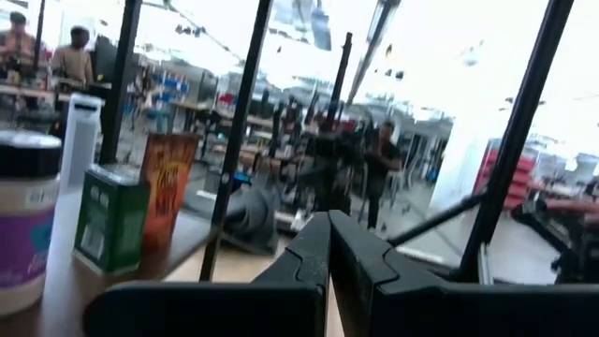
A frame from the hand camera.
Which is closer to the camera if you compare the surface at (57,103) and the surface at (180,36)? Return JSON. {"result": "surface at (57,103)"}
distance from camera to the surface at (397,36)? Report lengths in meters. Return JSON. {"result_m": 3.48}
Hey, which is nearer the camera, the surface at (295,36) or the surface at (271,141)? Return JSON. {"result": "surface at (271,141)"}
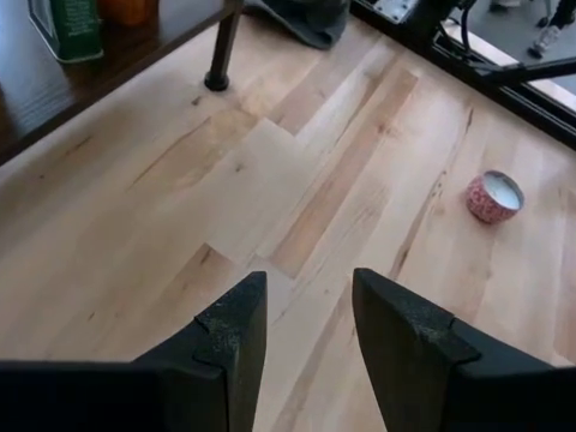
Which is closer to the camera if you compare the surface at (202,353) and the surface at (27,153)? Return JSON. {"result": "surface at (202,353)"}
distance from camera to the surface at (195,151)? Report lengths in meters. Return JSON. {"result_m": 0.41}
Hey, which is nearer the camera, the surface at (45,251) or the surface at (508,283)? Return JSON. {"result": "surface at (45,251)"}
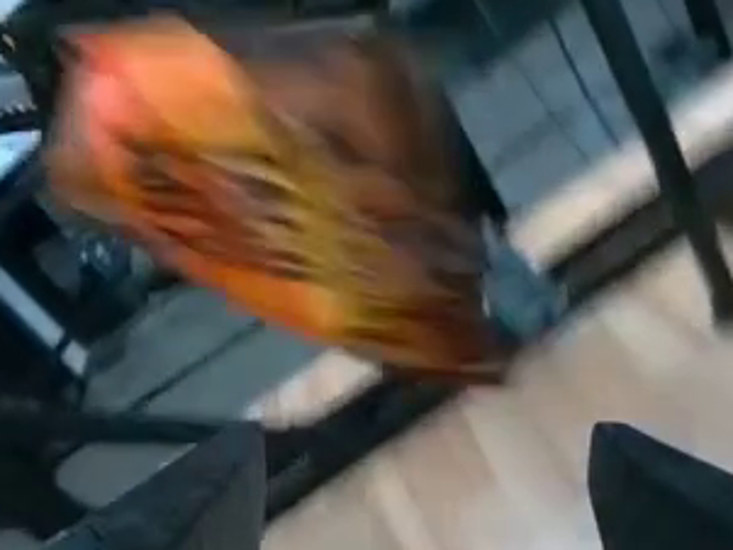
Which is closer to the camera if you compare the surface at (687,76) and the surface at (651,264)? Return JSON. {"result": "surface at (651,264)"}
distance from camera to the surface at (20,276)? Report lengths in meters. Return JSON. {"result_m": 3.20}
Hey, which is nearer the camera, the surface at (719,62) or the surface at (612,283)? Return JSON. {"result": "surface at (612,283)"}
